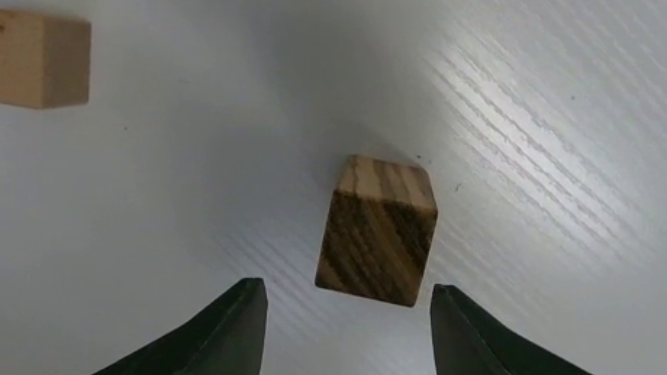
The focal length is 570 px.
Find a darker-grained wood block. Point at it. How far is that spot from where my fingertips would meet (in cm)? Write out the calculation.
Where the fingertips would meet: at (343, 297), depth ≈ 14.9 cm
Darker-grained wood block: at (383, 207), depth ≈ 14.9 cm
Ahead = object depth − fingertip depth = 14.9 − 14.9 = 0.0 cm
Right of the fingertips ≈ 1.0 cm
Down from the fingertips ≈ -2.3 cm
Straight-line distance = √(ahead² + right² + down²) = √(0.0² + 1.0² + (-2.3)²) = 2.5 cm
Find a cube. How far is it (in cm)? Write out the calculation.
Pixel: (19, 58)
Opposite edges: (14, 104), (27, 12)
Span in pixels = √((27 − 14)² + (104 − 12)²) = 93 px
True span ≈ 2.9 cm
Distance = focal length × true span ÷ span in pixels = 570 × 2.9 ÷ 93 = 17.8 cm
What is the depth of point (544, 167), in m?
0.206
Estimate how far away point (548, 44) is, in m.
0.195
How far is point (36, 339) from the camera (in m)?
0.238
